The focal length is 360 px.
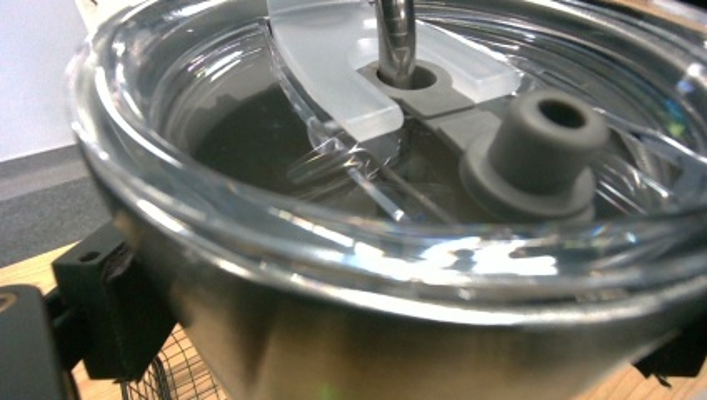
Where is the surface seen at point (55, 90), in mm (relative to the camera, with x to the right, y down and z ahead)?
(-1104, -406, 1331)

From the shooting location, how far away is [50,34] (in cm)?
122.3

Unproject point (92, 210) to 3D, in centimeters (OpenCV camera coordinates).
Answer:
(-96.1, 3.9, 132.2)

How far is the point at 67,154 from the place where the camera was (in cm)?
148.5

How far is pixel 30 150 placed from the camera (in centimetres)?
141.1

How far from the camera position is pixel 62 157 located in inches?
58.30

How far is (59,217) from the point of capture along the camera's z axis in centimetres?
129.0

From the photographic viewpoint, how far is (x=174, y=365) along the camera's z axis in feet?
0.956

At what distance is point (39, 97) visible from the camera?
1.318 meters

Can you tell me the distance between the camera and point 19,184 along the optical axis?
1404 mm

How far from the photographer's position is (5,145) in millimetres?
1360
